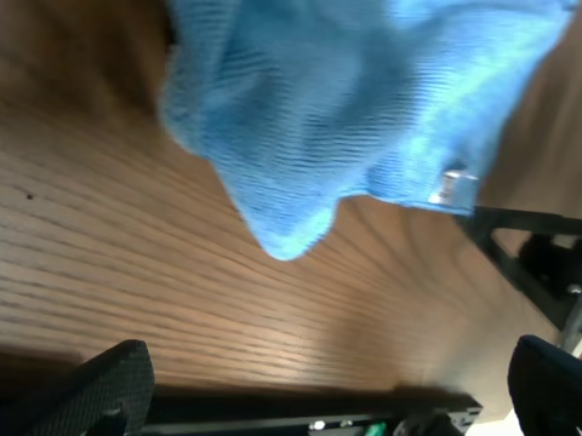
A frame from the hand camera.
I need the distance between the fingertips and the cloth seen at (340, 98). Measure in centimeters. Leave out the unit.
9.3

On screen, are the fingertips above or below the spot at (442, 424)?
above

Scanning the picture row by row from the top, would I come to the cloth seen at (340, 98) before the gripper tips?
yes

